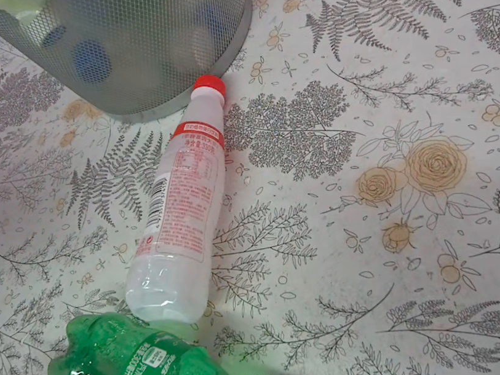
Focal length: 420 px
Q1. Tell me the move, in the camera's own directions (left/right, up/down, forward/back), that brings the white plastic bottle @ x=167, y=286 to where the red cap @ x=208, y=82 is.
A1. right by 0.5 in, then up by 5.7 in, then forward by 4.6 in

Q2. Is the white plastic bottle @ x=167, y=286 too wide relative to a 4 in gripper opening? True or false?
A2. false

